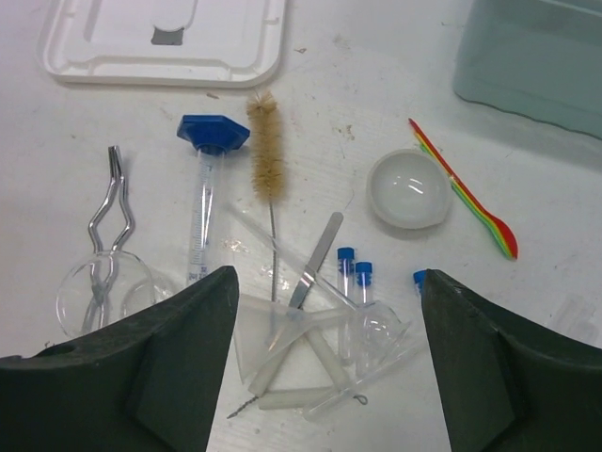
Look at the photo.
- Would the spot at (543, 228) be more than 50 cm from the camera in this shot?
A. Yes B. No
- B.
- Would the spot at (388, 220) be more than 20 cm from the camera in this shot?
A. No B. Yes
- B.
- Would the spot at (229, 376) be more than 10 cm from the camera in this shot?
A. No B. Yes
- B.
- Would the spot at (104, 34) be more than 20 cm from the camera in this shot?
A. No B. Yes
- B.
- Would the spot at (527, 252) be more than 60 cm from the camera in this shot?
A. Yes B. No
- B.
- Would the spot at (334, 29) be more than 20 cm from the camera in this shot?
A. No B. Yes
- B.
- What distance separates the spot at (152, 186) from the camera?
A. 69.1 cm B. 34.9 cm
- B.
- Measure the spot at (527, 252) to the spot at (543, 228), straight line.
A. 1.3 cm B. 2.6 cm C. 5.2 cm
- B.
